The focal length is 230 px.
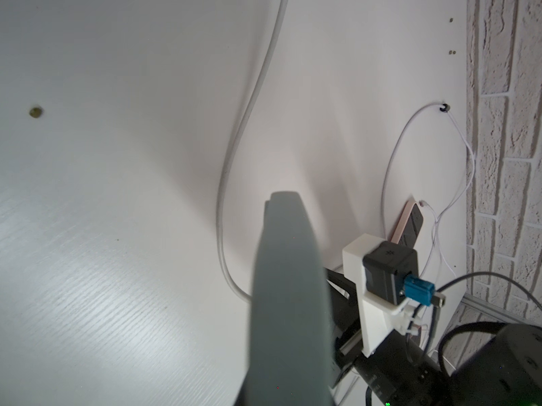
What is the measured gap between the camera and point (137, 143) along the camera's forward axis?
0.168m

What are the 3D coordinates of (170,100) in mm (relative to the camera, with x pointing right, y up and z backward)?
(-72, 69, -173)

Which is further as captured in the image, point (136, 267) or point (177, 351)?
point (177, 351)

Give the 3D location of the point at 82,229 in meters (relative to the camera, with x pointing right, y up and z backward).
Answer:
(-0.125, -0.017, -0.161)

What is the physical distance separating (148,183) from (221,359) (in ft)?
0.611

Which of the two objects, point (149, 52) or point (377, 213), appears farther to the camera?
point (377, 213)

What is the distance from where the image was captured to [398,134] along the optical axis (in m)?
0.337

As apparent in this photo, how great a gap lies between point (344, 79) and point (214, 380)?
34.1 centimetres

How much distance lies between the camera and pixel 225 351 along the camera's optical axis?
24.5 cm

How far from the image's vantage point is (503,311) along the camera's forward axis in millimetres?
681

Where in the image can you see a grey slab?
(289,298)

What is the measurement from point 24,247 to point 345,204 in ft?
0.962

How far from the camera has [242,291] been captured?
0.240 m

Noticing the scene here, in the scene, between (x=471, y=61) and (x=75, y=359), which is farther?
(x=471, y=61)

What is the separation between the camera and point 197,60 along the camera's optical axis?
0.177 metres

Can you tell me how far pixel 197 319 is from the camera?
0.220 metres

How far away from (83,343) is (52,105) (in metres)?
0.154

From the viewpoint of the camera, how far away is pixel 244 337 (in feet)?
0.837
